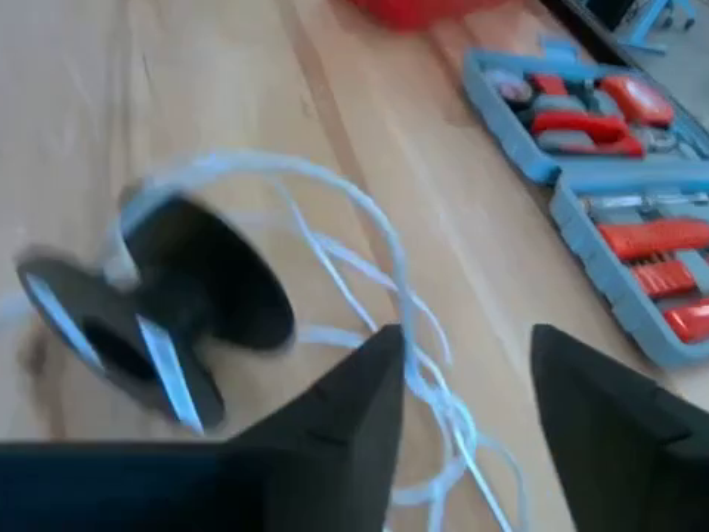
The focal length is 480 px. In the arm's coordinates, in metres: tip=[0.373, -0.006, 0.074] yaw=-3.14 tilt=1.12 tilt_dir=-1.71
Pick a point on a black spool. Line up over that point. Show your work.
Black spool: at (207, 293)
Spot straight below the gripper: (392, 470)
Error right in the image ≈ -0.066 m
Error up in the image ≈ 0.025 m
Image right, in the arm's axes = (cos(yaw), sin(yaw)) = (cos(-3.14), sin(-3.14)) = (-1.000, -0.002)
Image up, in the arm's axes = (-sin(yaw), cos(yaw)) = (0.002, -1.000)
Move = error right × image right + error up × image up = -0.066 × (-1.000, -0.002) + 0.025 × (0.002, -1.000) = (0.066, -0.025) m
Goal = tip + move = (0.373, -0.006) + (0.066, -0.025) = (0.439, -0.031) m
Distance to move = √(0.066² + (-0.025)²) = 0.071 m
Lined up already (within 0.02 m)? 0.071 ≥ 0.02, so no
